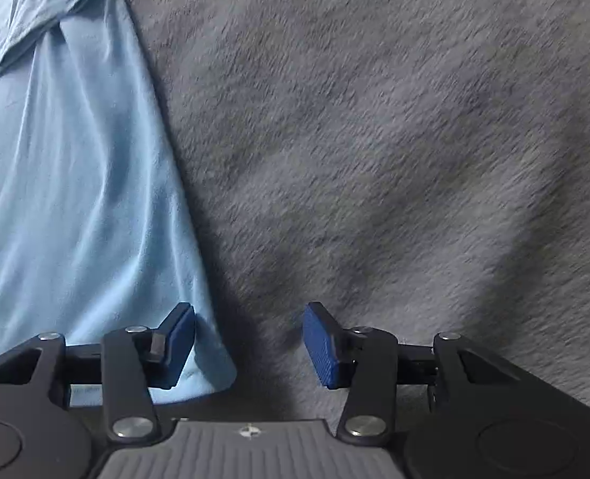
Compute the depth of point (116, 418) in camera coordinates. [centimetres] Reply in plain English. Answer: About 5.9 centimetres.
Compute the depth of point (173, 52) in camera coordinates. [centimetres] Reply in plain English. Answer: About 20.1 centimetres.
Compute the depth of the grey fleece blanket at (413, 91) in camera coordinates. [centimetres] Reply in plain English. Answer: About 16.2 centimetres.
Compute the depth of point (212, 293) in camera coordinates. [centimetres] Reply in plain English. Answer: About 18.1 centimetres.
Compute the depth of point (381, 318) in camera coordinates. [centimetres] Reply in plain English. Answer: About 16.0 centimetres.
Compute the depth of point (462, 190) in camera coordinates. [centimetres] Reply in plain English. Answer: About 15.4 centimetres.
